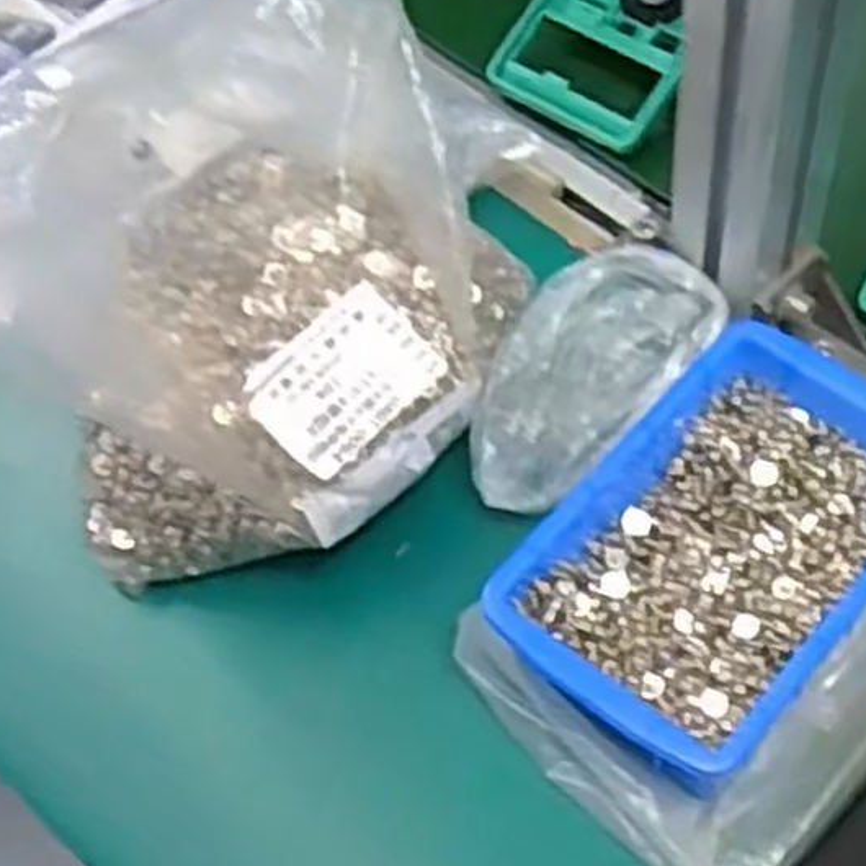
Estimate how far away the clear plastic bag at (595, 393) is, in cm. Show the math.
Edge pixels: (696, 267), (478, 495)
True size ≈ 11.7 cm
Apparent size = √((696 - 478)² + (495 - 267)²) = 315 px
Focal length ≈ 1290 px
Distance = focal length · true size / apparent size = 1290 · 11.7 / 315 = 47.9 cm
